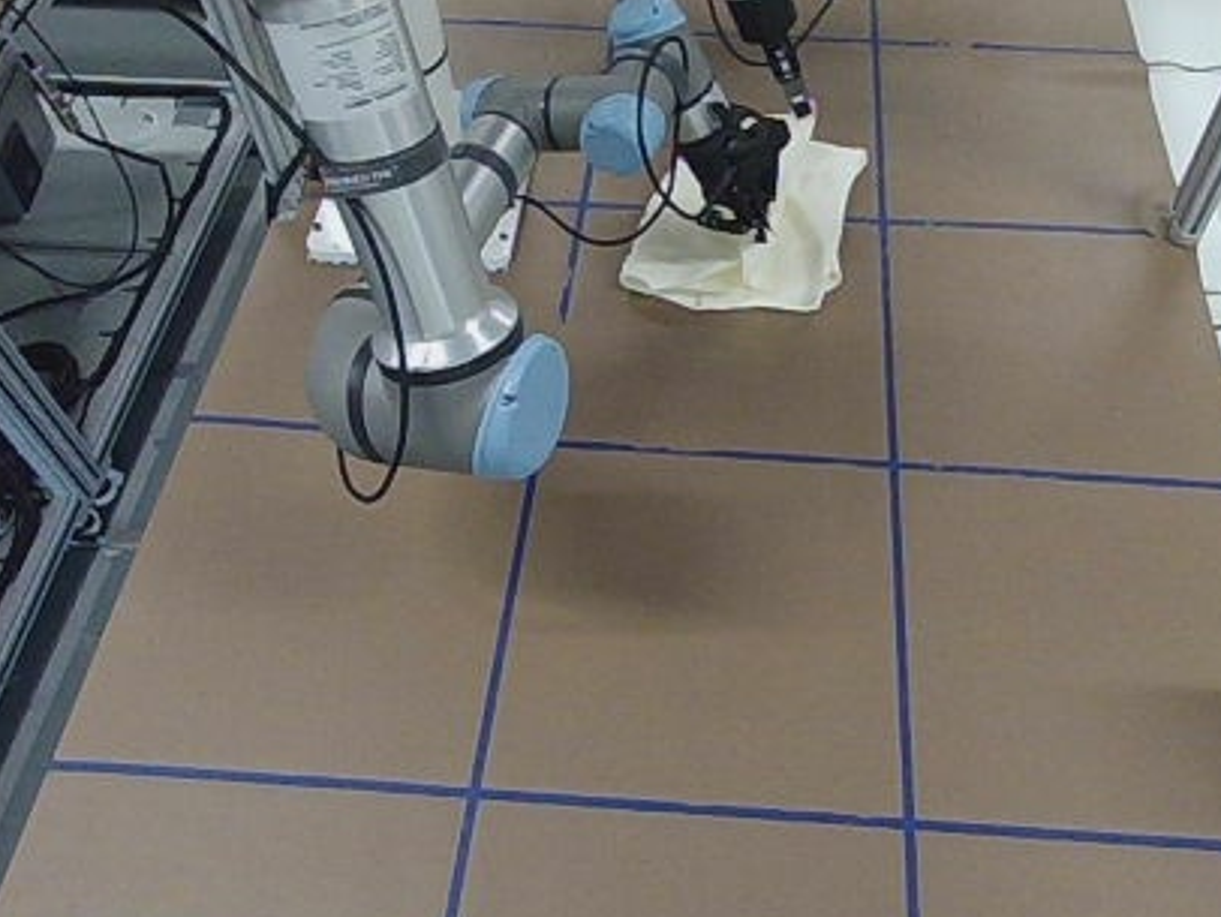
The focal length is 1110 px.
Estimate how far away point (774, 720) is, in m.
1.065
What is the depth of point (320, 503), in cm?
121.0
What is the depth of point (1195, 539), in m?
1.184
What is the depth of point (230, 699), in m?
1.076
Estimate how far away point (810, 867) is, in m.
0.985
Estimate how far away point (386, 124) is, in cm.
71.1
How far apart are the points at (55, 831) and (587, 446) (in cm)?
63.0
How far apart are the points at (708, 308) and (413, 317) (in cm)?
61.9
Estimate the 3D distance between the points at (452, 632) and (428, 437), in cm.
32.5
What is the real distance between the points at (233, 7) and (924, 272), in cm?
87.1
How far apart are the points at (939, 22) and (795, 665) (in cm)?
113.1
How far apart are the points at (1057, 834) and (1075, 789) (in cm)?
4.9
